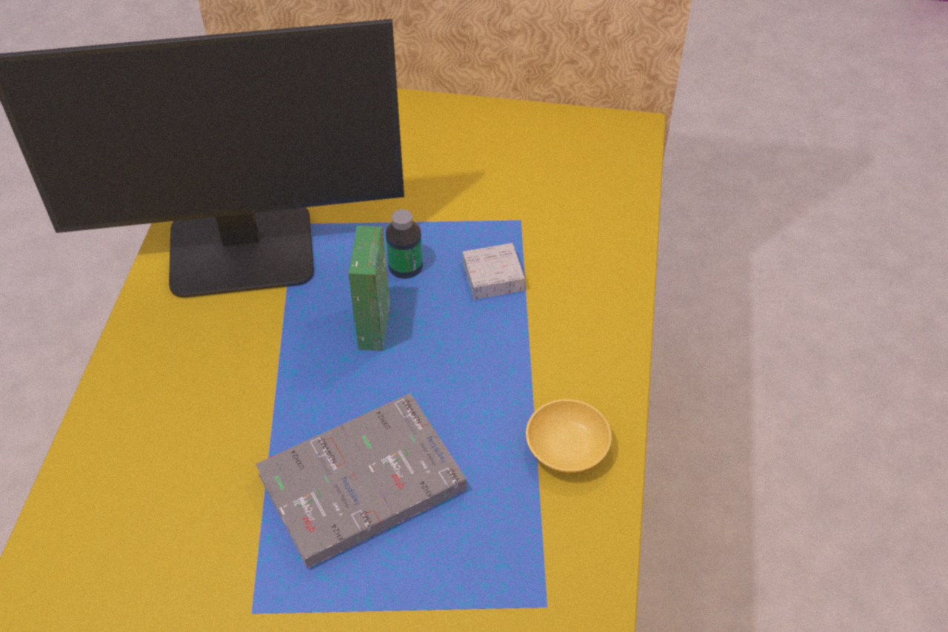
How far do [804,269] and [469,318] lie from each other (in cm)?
121.7

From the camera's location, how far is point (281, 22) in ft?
6.346

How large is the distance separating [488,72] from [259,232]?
1.642ft

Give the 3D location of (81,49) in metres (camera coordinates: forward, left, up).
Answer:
(1.430, 0.499, 0.339)

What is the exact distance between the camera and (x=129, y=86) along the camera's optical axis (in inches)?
58.37

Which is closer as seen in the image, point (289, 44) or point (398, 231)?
point (289, 44)

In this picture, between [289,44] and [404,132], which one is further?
[404,132]

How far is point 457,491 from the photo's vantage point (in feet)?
4.861

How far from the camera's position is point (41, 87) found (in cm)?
146.4

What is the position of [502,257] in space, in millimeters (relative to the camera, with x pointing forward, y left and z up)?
(1713, -44, 90)

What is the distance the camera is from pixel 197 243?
1757mm

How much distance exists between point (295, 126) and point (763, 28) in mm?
2005

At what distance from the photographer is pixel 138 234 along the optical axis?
8.785 feet

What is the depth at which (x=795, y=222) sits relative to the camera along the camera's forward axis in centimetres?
270.2

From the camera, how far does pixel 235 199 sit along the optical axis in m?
1.667

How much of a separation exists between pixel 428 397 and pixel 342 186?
0.348 metres

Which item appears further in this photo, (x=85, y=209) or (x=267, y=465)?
(x=85, y=209)
